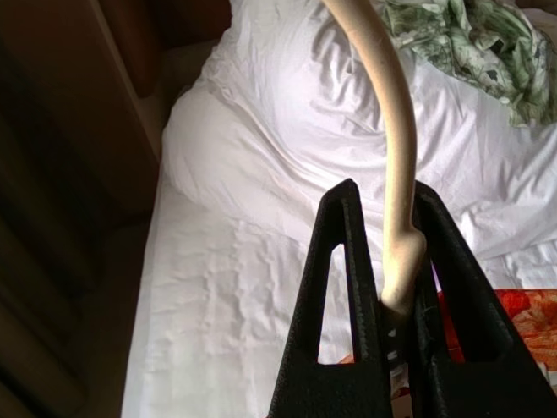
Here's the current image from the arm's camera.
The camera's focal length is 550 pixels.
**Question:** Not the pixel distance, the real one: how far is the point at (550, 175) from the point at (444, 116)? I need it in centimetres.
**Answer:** 22.0 cm

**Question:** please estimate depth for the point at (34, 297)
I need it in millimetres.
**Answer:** 1796 mm

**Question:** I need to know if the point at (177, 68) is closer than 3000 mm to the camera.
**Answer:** Yes

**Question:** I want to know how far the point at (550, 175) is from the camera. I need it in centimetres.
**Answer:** 91.4 cm

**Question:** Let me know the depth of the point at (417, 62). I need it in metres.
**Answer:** 0.907 m

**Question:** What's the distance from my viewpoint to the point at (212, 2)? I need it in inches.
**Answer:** 65.5 in

